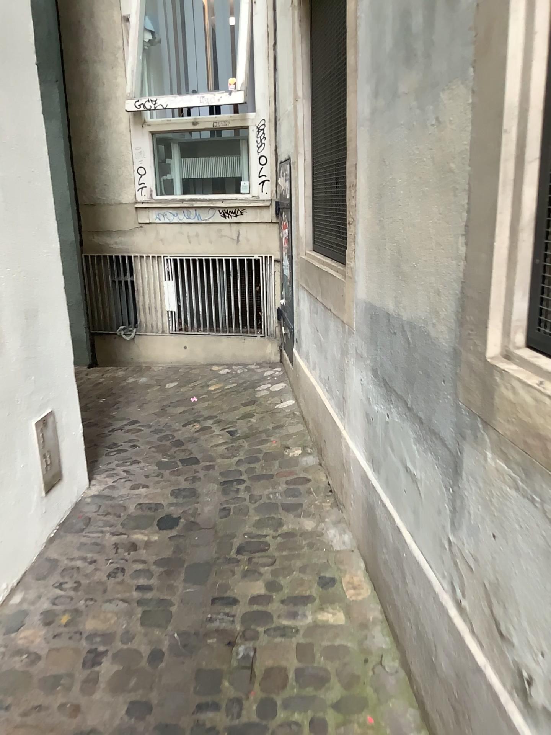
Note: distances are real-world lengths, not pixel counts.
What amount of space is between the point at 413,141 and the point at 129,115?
3.34 meters

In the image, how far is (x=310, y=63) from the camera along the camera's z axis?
2.94 metres

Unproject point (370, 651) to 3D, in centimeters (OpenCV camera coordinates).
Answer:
(28, 87, 181)

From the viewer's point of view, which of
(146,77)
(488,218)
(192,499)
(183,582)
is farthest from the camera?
(146,77)

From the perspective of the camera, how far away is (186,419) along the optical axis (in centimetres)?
362

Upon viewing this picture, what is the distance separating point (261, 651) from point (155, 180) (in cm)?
353

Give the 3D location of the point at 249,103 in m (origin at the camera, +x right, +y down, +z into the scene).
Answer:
(-0.16, -1.69, 4.03)

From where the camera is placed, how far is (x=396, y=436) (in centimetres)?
175

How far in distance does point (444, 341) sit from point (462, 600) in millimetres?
554

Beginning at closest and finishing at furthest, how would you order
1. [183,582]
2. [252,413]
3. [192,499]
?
1. [183,582]
2. [192,499]
3. [252,413]

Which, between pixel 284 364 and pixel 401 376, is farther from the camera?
pixel 284 364

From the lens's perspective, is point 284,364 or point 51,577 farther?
point 284,364

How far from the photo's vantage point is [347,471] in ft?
7.60

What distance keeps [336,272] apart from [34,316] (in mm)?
1224

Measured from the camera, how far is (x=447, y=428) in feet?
4.41

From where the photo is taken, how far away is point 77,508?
103 inches

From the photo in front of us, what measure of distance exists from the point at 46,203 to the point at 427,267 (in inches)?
59.1

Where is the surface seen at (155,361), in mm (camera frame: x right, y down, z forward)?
(-932, 18, 4762)

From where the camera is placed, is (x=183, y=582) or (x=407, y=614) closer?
(x=407, y=614)

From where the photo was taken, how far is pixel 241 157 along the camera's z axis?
4473 mm

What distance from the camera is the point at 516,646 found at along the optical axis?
108 cm

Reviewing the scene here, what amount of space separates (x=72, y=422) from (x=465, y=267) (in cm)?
190

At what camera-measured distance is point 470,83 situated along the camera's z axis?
1138 millimetres
